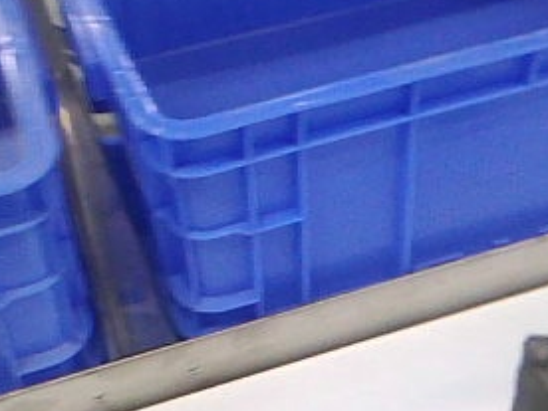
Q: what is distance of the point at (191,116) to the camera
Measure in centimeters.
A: about 72.4 centimeters
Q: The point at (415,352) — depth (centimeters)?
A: about 58.4 centimeters
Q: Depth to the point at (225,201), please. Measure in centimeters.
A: about 50.9 centimeters
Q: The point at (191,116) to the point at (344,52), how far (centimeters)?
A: about 14.3 centimeters
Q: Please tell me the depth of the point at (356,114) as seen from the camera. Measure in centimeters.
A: about 49.8 centimeters
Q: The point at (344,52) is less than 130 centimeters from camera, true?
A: yes
